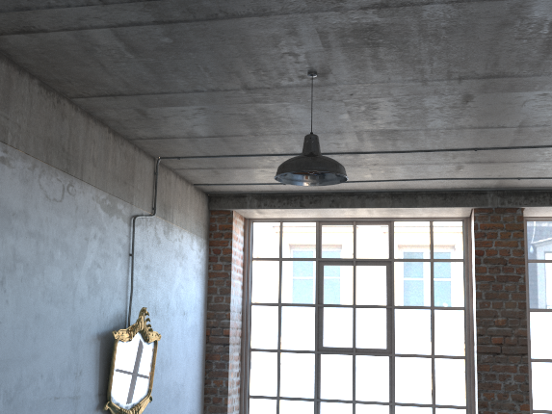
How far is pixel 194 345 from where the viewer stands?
10.1 meters

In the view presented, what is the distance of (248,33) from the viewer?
17.1ft

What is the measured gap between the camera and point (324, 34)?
5223mm

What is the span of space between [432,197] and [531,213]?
1.25m

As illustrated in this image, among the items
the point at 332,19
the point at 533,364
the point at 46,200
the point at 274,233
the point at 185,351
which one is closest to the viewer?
the point at 332,19

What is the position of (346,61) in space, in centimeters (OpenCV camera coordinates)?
(46, -97, 572)

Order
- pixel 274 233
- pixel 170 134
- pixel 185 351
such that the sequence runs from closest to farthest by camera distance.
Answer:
pixel 170 134 < pixel 185 351 < pixel 274 233

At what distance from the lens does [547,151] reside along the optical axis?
27.0 feet

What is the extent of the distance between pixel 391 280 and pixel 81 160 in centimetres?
541

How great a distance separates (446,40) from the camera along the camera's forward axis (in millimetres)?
5332

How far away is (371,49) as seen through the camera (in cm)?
549

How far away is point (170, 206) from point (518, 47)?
4755 millimetres

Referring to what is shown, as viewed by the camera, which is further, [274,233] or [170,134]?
[274,233]

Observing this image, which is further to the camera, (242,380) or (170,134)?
(242,380)

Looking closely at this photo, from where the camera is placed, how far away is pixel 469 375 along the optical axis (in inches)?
423

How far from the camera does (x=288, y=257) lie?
450 inches

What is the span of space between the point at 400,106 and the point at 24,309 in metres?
3.24

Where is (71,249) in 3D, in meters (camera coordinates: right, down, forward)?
(-1.62, 0.34, 6.67)

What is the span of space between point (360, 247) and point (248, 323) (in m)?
1.78

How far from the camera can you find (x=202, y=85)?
626 centimetres

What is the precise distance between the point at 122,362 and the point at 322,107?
9.42 ft

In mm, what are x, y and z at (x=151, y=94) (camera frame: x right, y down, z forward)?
(-958, -866, 6521)

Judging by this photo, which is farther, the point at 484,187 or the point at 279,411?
the point at 279,411
